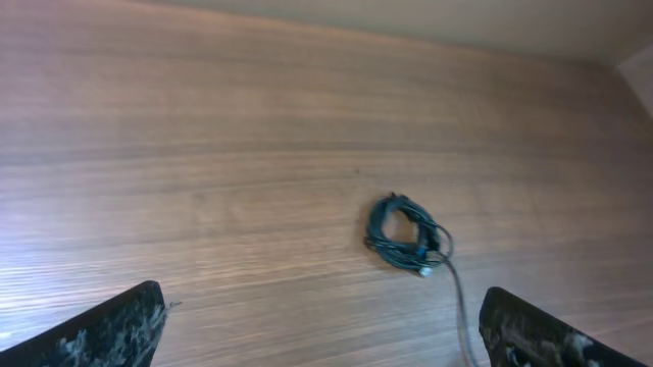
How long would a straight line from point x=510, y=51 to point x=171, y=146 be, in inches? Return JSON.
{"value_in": 26.1}

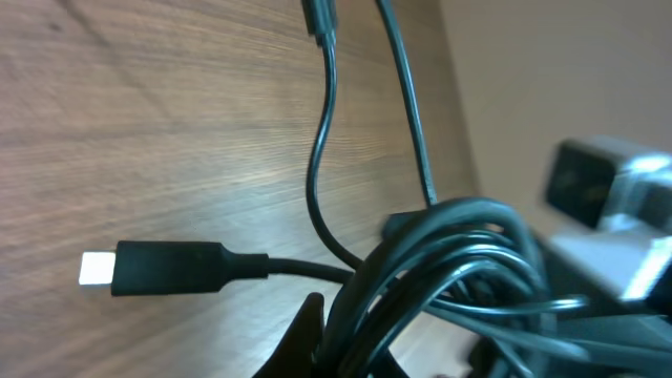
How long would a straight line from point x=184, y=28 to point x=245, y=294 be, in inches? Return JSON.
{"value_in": 8.6}

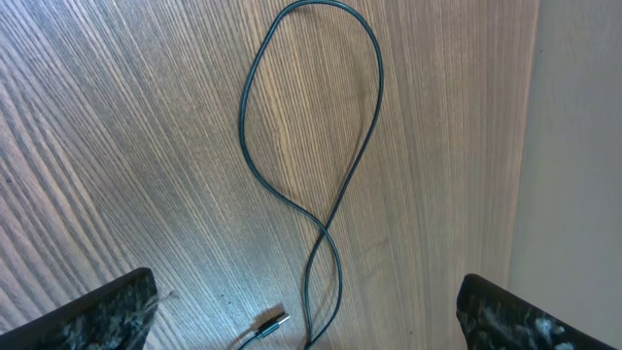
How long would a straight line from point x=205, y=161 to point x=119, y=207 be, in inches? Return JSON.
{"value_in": 2.3}

